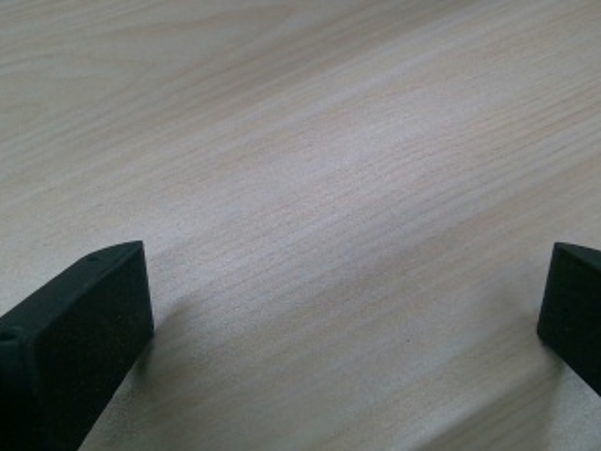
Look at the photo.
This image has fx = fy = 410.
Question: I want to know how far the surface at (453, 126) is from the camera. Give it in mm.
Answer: ~171 mm

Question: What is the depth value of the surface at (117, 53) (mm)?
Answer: ~196 mm

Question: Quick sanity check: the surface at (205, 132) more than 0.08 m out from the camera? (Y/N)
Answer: Y

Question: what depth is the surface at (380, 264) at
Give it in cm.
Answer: ~14.2 cm

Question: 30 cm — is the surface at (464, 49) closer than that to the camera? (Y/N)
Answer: Y

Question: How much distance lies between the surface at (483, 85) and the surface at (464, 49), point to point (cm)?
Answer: ~2.5 cm

